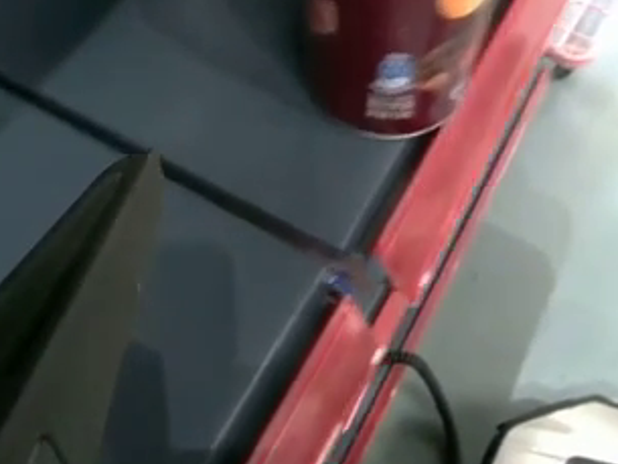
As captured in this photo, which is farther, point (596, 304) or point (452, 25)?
point (596, 304)

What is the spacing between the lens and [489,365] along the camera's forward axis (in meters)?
1.17

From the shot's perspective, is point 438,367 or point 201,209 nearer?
point 201,209

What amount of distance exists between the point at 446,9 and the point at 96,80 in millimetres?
144

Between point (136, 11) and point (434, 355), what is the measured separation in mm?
975

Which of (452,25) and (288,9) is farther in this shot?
(288,9)

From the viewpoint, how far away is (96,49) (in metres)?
0.28

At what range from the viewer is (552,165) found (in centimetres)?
133.8

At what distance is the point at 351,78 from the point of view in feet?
0.78

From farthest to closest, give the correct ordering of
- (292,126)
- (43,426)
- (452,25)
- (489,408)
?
(489,408) > (292,126) > (452,25) > (43,426)

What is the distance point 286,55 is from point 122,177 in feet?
0.58

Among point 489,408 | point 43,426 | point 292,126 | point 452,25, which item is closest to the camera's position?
point 43,426

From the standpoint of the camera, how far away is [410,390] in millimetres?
1133

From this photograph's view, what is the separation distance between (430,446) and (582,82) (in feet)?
2.83

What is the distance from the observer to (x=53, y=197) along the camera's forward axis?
9.95 inches

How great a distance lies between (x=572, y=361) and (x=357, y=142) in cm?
106.6

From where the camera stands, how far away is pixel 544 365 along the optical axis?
117.5 cm

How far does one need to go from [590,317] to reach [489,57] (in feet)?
3.50

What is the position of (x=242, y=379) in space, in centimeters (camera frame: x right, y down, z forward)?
(-2.1, 4.8, 22.3)

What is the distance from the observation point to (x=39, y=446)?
0.08 meters

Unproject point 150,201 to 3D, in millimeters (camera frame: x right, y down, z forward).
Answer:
(-27, -5, 123)

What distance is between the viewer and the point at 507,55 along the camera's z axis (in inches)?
11.52

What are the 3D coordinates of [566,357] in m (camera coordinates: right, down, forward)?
(0.469, 0.230, 1.184)
